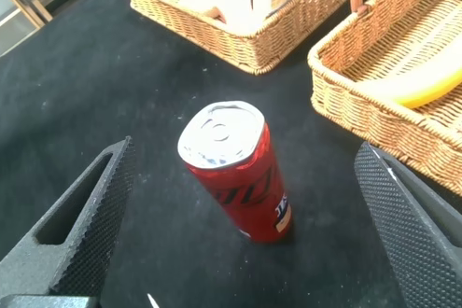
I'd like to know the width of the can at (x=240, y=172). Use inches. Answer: about 2.1 in
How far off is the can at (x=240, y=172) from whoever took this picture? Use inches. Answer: about 7.4 in
